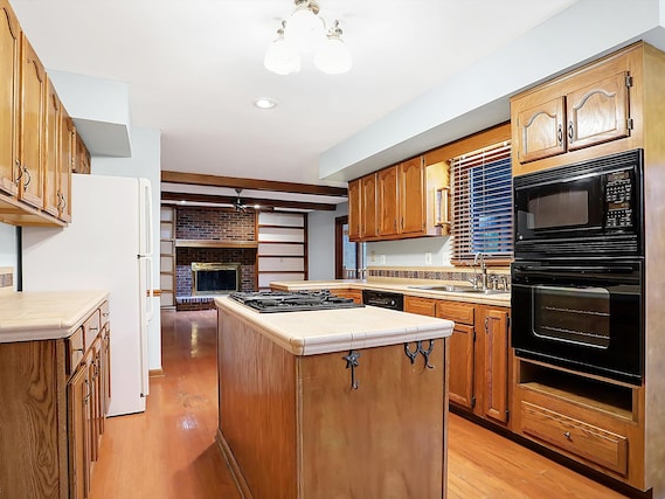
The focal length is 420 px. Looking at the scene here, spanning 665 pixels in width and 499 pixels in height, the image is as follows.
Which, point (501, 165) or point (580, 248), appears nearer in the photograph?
point (580, 248)

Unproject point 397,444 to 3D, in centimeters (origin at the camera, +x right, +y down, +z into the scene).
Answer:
(23, 67, 144)

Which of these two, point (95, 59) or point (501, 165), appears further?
point (501, 165)

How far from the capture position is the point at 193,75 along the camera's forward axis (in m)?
2.81

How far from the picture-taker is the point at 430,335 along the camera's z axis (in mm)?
1470

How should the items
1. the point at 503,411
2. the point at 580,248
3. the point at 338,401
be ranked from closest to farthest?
the point at 338,401 < the point at 580,248 < the point at 503,411

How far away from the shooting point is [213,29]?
226 centimetres

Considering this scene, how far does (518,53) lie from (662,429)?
79.4 inches

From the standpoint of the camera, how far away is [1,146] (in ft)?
5.20

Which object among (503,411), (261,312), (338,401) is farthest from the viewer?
(503,411)

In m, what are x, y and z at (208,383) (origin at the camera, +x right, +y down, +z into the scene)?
(-1.09, 1.18, 3.70)

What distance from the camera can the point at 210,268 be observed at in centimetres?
943

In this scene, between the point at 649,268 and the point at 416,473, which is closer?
the point at 416,473

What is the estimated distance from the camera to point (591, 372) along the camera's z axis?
200 cm

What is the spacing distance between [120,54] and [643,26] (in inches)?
106

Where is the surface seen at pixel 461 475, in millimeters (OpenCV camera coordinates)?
(649, 1138, 2105)

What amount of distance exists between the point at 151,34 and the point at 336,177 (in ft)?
8.93

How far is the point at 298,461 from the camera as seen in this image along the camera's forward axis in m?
1.27

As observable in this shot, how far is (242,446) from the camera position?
1.98 meters

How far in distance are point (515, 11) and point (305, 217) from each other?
8.34m

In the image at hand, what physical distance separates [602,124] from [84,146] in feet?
11.7

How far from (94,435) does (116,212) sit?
1.55 metres

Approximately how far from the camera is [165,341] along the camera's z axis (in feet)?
18.5
